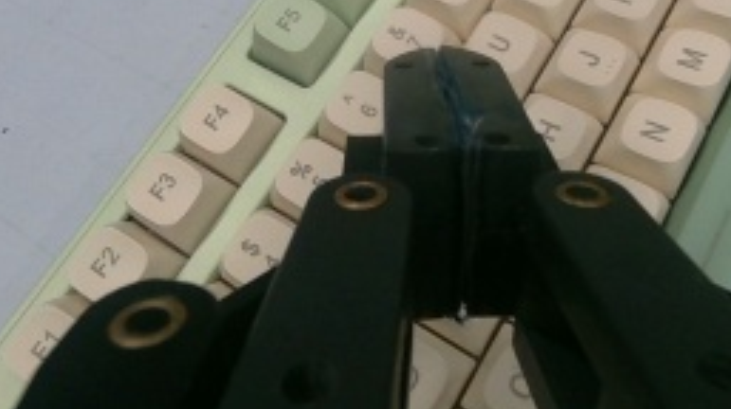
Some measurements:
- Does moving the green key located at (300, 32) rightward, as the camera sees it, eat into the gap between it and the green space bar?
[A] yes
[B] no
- A
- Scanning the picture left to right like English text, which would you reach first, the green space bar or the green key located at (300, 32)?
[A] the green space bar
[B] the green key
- B
